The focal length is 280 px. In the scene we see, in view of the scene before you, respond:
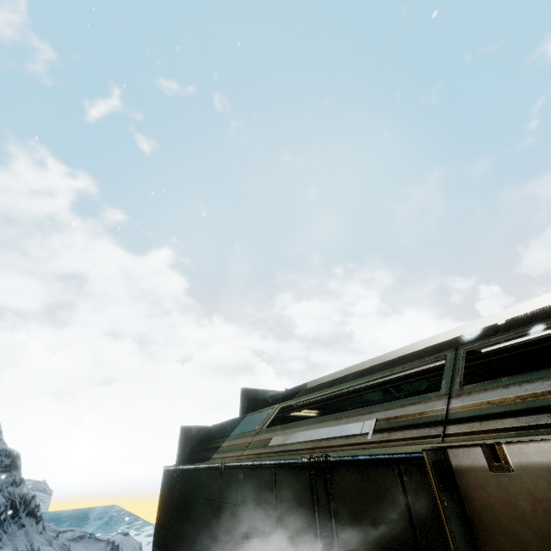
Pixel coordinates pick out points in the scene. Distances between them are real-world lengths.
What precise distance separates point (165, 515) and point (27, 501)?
6.16 meters

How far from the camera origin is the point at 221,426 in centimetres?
713

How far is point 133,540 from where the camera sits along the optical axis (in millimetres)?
11125

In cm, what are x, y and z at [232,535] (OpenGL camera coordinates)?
(-59, -349, -371)

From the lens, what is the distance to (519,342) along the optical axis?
2953 millimetres

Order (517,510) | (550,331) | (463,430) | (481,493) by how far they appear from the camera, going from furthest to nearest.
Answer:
(550,331)
(463,430)
(481,493)
(517,510)

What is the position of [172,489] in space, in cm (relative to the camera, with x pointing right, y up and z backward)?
(-224, -466, -600)

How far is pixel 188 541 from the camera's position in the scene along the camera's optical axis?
15.4 ft

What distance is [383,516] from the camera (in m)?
2.12

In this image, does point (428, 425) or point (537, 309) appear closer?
point (428, 425)

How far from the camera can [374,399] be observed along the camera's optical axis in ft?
26.7

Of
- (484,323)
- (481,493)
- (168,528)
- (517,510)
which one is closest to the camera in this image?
(517,510)

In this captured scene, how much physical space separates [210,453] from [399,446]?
16.1ft

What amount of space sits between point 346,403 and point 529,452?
7.82 meters

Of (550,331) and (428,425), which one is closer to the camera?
(428,425)

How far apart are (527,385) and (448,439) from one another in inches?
28.3

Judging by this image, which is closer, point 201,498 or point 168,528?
point 201,498

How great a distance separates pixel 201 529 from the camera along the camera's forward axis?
446 cm

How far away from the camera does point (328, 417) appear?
3736mm

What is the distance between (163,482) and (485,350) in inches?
293

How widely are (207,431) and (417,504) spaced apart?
698 cm

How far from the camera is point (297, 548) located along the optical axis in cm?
272

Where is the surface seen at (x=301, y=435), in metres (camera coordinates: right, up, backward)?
(0.36, -2.20, -3.80)
